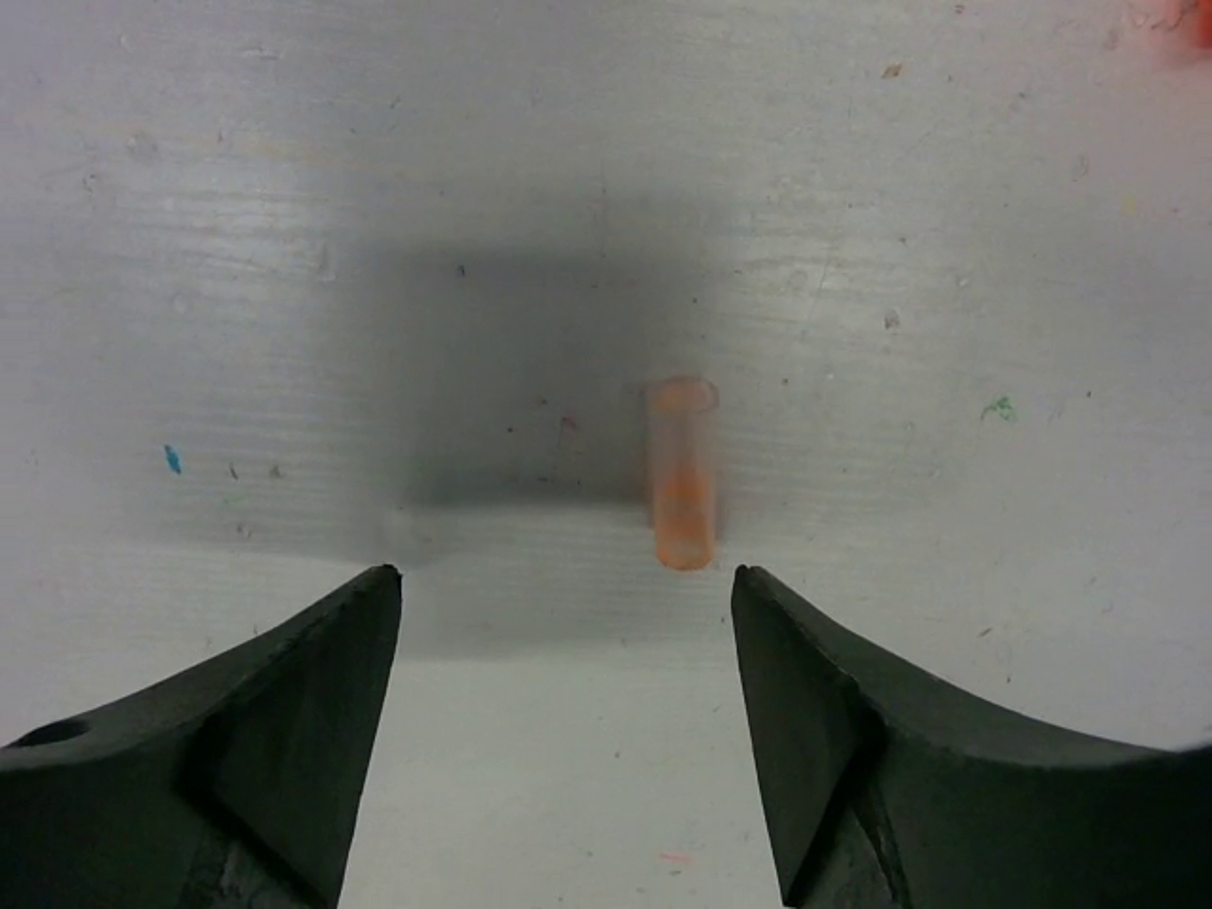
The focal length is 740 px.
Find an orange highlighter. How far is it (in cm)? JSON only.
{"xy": [684, 402], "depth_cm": 13.8}
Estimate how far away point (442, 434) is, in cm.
13.8
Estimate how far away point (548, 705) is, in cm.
18.7
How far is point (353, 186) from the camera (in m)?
0.111
